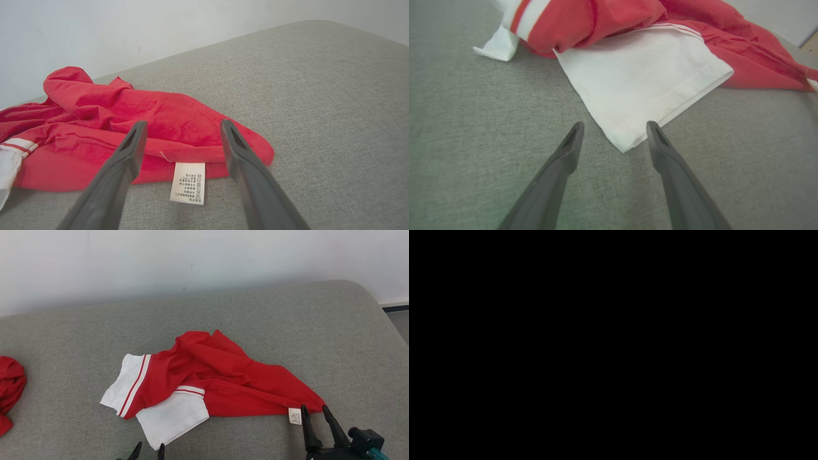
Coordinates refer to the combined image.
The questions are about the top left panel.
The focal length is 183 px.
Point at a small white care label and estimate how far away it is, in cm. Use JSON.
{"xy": [187, 183], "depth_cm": 15.2}
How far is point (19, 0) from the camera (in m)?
0.488
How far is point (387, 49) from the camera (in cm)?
24.4
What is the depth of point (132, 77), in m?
0.366
